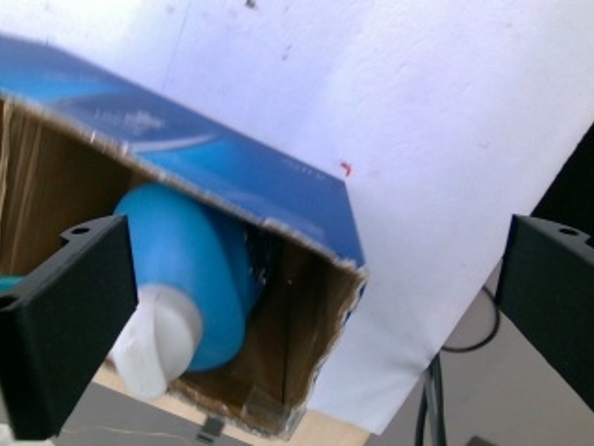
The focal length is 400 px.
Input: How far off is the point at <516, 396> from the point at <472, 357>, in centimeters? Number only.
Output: 19.2
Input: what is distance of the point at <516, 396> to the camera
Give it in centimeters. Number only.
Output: 119.8
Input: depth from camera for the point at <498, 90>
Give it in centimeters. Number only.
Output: 29.5
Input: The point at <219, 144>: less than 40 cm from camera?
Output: Yes.
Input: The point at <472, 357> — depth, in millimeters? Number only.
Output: 1165
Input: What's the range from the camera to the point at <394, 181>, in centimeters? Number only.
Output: 31.7
